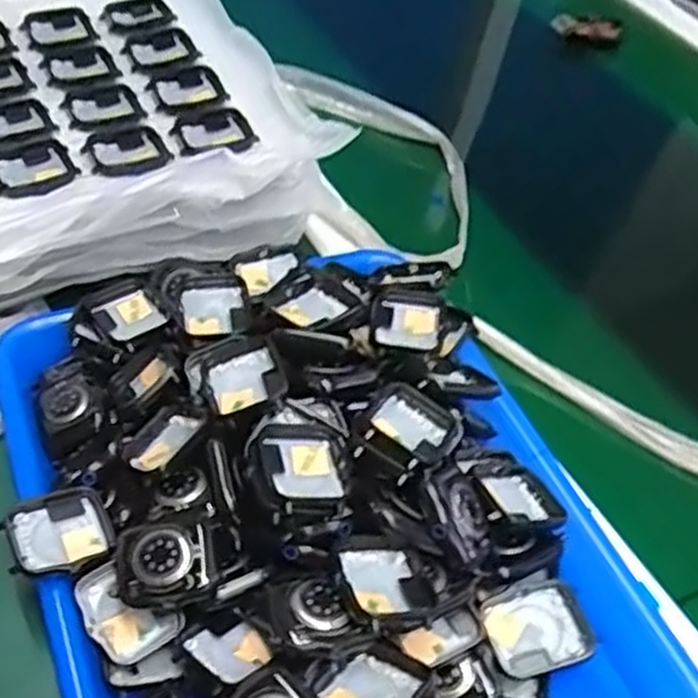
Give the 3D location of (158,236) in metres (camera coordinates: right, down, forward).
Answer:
(-0.110, -0.064, 0.469)

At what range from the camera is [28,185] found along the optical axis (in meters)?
0.449

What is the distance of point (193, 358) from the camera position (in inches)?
15.39

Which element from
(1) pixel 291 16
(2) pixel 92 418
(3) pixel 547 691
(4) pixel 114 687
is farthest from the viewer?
(1) pixel 291 16

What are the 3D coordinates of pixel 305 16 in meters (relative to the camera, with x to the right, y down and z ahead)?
(-0.060, -0.403, 1.075)

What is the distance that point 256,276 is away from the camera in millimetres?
457

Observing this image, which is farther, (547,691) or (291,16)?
(291,16)

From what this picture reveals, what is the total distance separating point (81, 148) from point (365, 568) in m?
0.304

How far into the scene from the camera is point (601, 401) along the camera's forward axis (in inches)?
18.72

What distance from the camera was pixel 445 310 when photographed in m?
0.443

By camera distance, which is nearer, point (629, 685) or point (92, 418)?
point (629, 685)

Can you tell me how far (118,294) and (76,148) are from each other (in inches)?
4.03

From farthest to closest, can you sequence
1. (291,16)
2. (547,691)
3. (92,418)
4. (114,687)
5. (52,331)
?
(291,16) > (52,331) > (92,418) > (547,691) > (114,687)

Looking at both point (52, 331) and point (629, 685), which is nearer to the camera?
point (629, 685)

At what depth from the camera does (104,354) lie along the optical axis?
1.323 ft

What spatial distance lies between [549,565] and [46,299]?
307 millimetres

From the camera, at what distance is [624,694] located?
0.348 meters

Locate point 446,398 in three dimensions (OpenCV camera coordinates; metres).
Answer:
(0.046, 0.025, 0.405)

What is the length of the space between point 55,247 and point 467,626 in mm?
289

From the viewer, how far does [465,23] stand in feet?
3.420

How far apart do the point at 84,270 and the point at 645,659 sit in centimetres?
34.7

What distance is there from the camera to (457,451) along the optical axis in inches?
15.38

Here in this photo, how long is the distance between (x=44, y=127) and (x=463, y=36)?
0.682m
